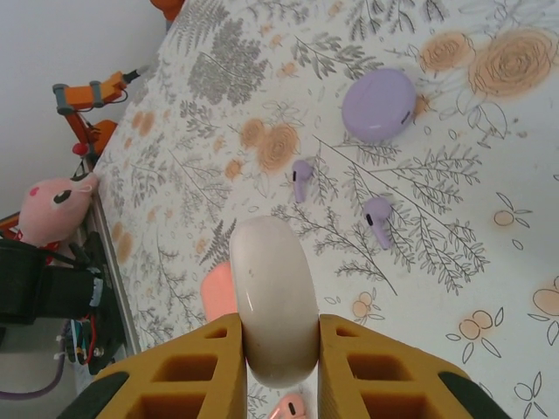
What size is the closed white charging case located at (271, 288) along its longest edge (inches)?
About 1.7 in
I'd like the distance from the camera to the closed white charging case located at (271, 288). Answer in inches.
About 3.2 in
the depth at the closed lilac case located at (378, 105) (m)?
About 0.217 m
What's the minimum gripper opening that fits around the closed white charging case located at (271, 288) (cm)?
About 1.9 cm
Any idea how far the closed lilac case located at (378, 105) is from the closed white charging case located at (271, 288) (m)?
About 0.172 m
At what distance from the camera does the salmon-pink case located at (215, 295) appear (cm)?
About 27.3 cm
